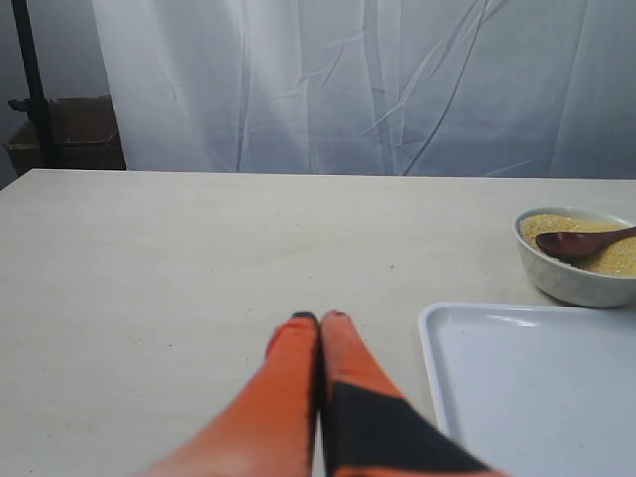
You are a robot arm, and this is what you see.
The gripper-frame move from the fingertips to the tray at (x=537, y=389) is sixteen centimetres to the right, eighteen centimetres down and twenty centimetres forward.
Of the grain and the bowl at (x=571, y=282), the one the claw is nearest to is the bowl.
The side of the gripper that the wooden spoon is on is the right.
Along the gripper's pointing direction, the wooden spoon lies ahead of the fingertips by thirty-four centimetres.
